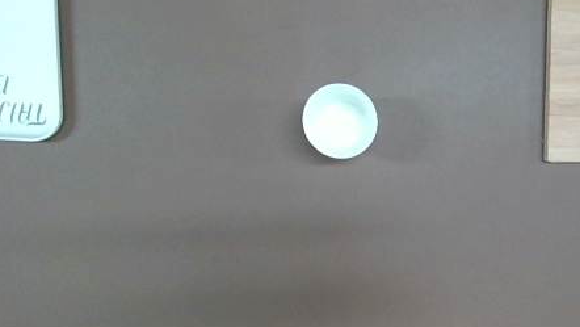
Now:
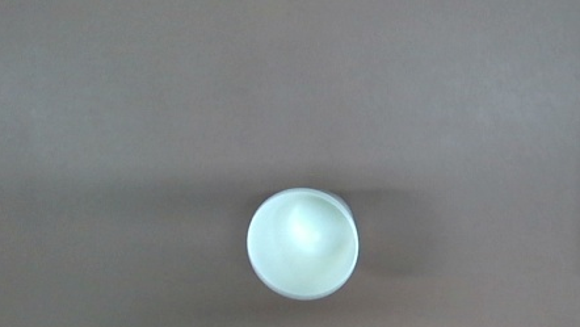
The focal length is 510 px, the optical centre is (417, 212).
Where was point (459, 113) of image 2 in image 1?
[445, 43]
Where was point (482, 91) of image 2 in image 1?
[460, 27]
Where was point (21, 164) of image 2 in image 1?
[134, 78]
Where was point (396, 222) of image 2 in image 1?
[401, 121]
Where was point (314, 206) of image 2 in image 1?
[347, 98]
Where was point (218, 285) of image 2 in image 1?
[273, 167]
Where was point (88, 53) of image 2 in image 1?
out of view
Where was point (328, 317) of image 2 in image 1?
[352, 190]
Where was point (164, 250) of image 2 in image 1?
[235, 141]
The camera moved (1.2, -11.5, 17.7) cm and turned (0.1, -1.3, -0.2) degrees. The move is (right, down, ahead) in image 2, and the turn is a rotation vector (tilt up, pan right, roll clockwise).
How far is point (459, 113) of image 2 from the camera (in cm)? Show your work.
Match in image 1: (445, 43)
Lens distortion: small
With the camera's turn undone = (445, 43) rotated by (-0.1, 1.3, 0.2) degrees = (457, 44)
Parallax in y = 44 - 113 = -69 px
Pixels from centre = 44 - 212 = -168 px
Depth = (focal length * move down - pixels from centre * move ahead) / parallax = (510 * (-11.5) - (-168) * 17.7) / (-69) = (-5865 - (-2973.6)) / (-69) = -2891.4 / (-69) = 41.9 cm
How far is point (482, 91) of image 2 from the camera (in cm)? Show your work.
Match in image 1: (460, 27)
Lens distortion: small
With the camera's turn undone = (460, 27) rotated by (-0.1, 1.3, 0.2) degrees = (472, 28)
Parallax in y = 28 - 91 = -63 px
Pixels from centre = 28 - 212 = -184 px
Depth = (focal length * move down - pixels from centre * move ahead) / parallax = (510 * (-11.5) - (-184) * 17.7) / (-63) = (-5865 - (-3256.8)) / (-63) = -2608.2 / (-63) = 41.4 cm
